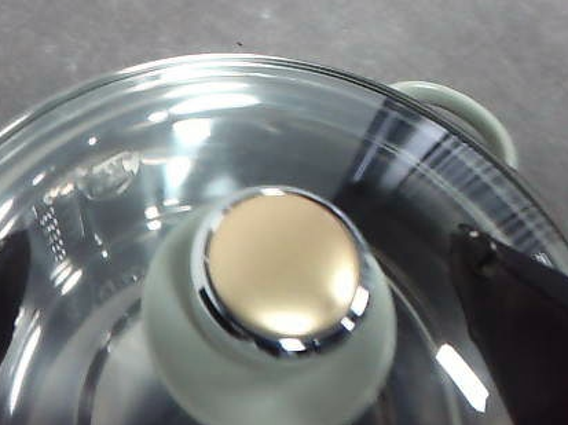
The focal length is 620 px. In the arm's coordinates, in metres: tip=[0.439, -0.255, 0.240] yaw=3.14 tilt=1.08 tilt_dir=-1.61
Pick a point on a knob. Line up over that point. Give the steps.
Knob: pixel (268, 314)
Where the gripper would land: (235, 305)
Error right in the image ≈ 0.009 m
Error up in the image ≈ -0.002 m
Image right, in the arm's axes = (cos(yaw), sin(yaw)) = (cos(3.14), sin(3.14)) = (-1.000, 0.002)
Image up, in the arm's axes = (-sin(yaw), cos(yaw)) = (-0.002, -1.000)
Move = error right · image right + error up · image up = 0.009 · (-1.000, 0.002) + (-0.002) · (-0.002, -1.000) = (-0.009, 0.002) m
New position = tip + move = (0.439, -0.255) + (-0.009, 0.002) = (0.430, -0.253) m
Length of the move = √((-0.009)² + 0.002²) = 0.009 m
Lined up before moving (within 0.02 m)? 0.009 < 0.02, so yes
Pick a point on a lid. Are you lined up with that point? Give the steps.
Lid: pixel (138, 164)
Where the gripper would land: (235, 305)
Error right in the image ≈ -0.037 m
Error up in the image ≈ 0.095 m
Image right, in the arm's axes = (cos(yaw), sin(yaw)) = (cos(3.14), sin(3.14)) = (-1.000, 0.002)
Image up, in the arm's axes = (-sin(yaw), cos(yaw)) = (-0.002, -1.000)
Move = error right · image right + error up · image up = -0.037 · (-1.000, 0.002) + 0.095 · (-0.002, -1.000) = (0.037, -0.095) m
New position = tip + move = (0.439, -0.255) + (0.037, -0.095) = (0.476, -0.350) m
Length of the move = √(0.037² + (-0.095)²) = 0.102 m
Lined up (within 0.02 m)? 0.102 ≥ 0.02, so no
